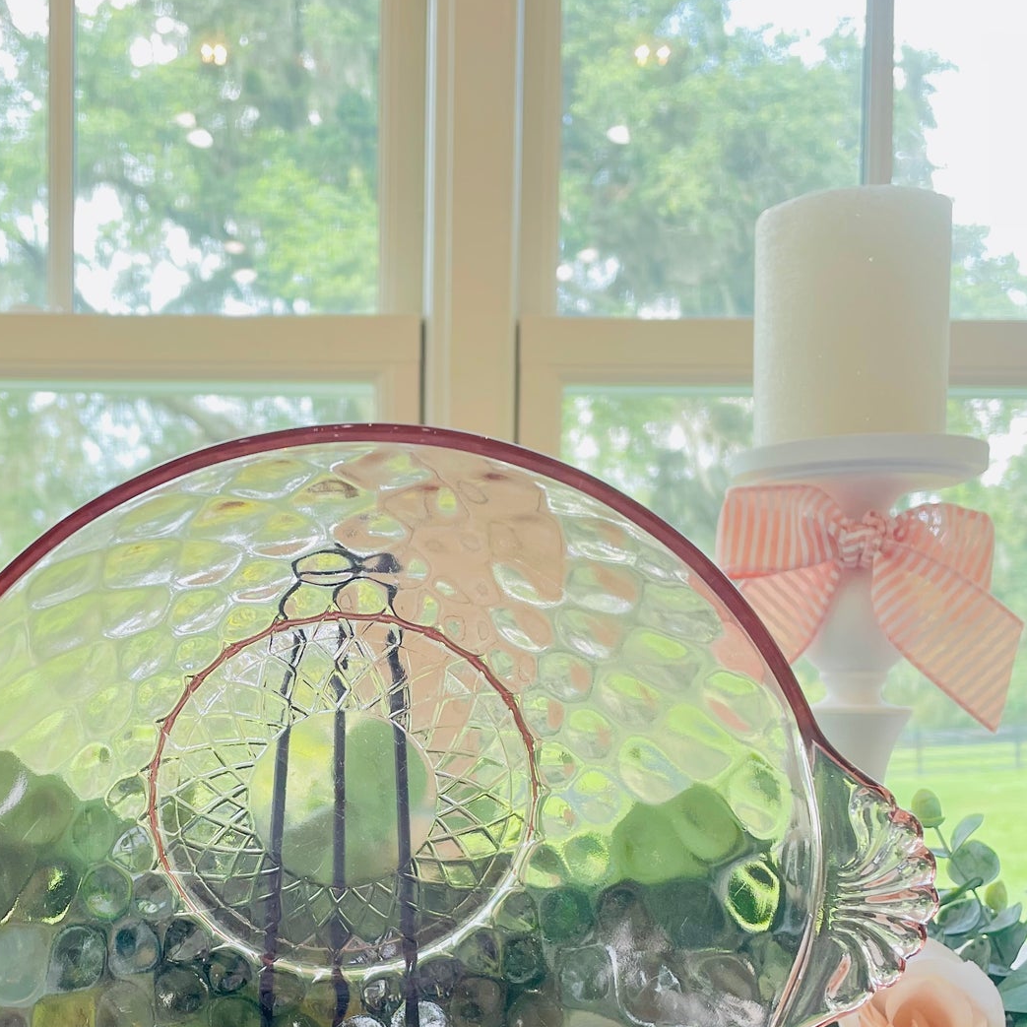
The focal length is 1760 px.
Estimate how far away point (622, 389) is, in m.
0.859
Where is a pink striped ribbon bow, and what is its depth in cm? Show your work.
Pixel: (903, 581)
Endpoints: (723, 511), (1018, 644)
Size in pixels = √((1018 - 723)² + (644 - 511)²) = 324 px
True size ≈ 11.8 cm
Distance from the camera = focal length × true size / size in pixels = 1760 × 11.8 / 324 = 64.1 cm
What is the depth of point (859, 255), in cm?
62.4
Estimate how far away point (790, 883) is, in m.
0.444
